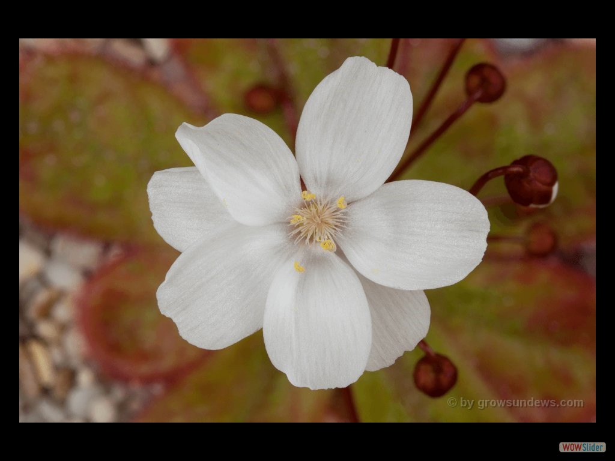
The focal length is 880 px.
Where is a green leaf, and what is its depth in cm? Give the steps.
Location: (501, 349)
Edges: (358, 407), (594, 310)
Size in the image = √((594 - 358)² + (407 - 310)²) = 255 px
True size ≈ 2.6 cm
Depth = focal length × true size / size in the image = 880 × 2.6 / 255 = 9.0 cm
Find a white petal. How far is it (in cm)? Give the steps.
Location: (415, 235)
Edges: (337, 241), (488, 230)
Size in the image = √((488 - 337)² + (241 - 230)²) = 151 px
True size ≈ 1.2 cm
Depth = focal length × true size / size in the image = 880 × 1.2 / 151 = 7.0 cm
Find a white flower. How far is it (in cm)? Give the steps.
Location: (312, 234)
Edges: (167, 274), (477, 200)
Size in the image = √((477 - 167)² + (274 - 200)²) = 319 px
True size ≈ 2.5 cm
Depth = focal length × true size / size in the image = 880 × 2.5 / 319 = 6.9 cm
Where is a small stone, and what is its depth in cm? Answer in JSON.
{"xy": [27, 374], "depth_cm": 9.6}
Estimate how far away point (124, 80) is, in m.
0.09
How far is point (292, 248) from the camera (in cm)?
7.1
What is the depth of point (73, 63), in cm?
9.1
